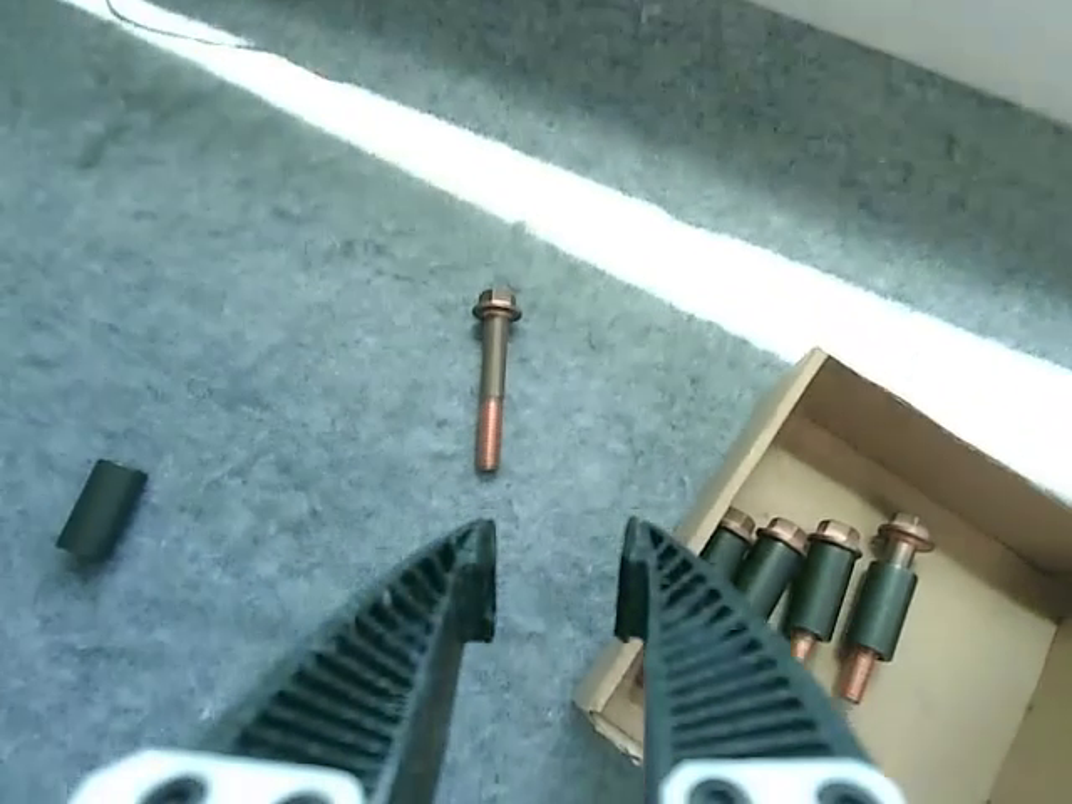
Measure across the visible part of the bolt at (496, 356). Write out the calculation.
Actual size ≈ 7.4 cm
Edge pixels: (496, 288), (496, 471)
Size in pixels = 471 - 288 = 183 px
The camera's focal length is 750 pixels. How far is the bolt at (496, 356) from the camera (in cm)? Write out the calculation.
Depth = focal length * actual size / size in pixels = 750 * 7.4 / 183 = 30.3 cm
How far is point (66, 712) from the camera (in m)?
0.258
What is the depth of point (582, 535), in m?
0.294
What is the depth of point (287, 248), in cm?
32.1
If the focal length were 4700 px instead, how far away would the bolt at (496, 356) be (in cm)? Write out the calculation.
Depth = focal length * actual size / size in pixels = 4700 * 7.4 / 183 = 190.1 cm
